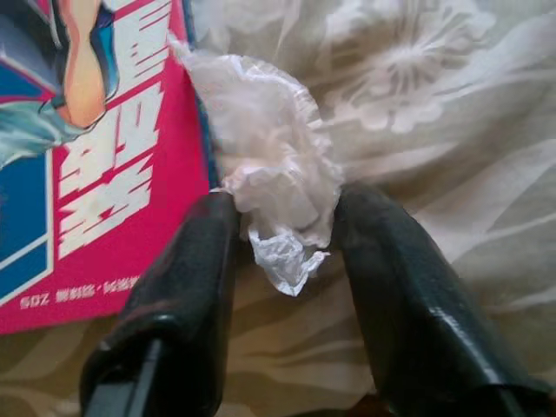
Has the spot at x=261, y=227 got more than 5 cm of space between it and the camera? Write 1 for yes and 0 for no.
1
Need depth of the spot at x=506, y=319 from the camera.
9 cm.
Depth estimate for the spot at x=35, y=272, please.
10 cm.
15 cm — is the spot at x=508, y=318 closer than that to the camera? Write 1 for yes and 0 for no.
1
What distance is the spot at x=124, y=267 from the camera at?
10 cm.
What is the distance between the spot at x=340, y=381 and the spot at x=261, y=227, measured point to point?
5 cm.
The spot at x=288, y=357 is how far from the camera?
10 cm.
